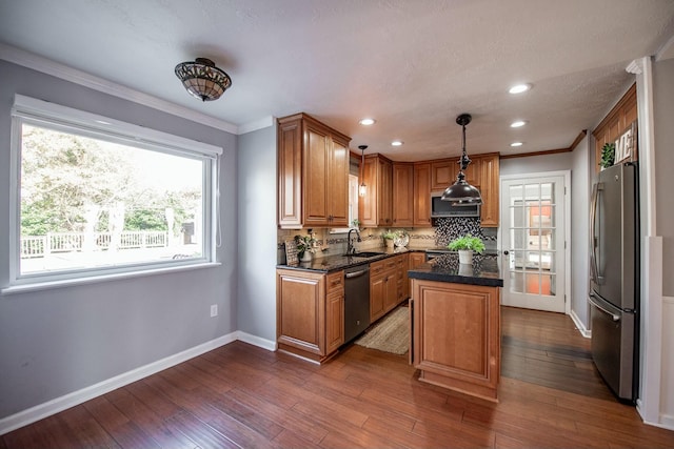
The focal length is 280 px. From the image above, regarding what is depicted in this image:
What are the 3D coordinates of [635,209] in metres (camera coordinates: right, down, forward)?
(2.12, -0.10, 2.00)

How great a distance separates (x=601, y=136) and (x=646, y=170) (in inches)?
56.5

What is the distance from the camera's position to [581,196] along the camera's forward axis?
3.51 m

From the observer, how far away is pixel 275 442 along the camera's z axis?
1.73 m

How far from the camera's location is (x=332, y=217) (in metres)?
3.29

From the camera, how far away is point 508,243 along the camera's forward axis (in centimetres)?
455

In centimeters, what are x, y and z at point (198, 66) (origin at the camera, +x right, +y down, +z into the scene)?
(-88, -101, 180)

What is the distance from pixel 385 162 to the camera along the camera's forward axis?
4812mm

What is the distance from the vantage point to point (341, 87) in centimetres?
232

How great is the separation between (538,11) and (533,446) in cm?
245

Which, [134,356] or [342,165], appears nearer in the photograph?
[134,356]

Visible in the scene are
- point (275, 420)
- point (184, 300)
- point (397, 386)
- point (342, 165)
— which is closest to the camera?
point (275, 420)

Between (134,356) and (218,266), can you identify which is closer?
(134,356)

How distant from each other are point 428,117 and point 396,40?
138 centimetres

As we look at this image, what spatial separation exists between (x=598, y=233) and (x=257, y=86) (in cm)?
308

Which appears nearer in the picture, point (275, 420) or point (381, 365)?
point (275, 420)

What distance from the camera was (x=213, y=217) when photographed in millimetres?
3084

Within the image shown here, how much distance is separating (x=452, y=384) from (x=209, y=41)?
3035 mm

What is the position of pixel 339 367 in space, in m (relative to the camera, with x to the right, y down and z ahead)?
(0.02, 1.35, 2.66)

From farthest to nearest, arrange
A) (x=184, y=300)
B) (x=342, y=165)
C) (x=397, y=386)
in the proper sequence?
1. (x=342, y=165)
2. (x=184, y=300)
3. (x=397, y=386)

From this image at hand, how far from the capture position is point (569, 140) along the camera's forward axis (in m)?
3.80

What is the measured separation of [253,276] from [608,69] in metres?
3.57

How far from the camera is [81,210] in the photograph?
2.24 m
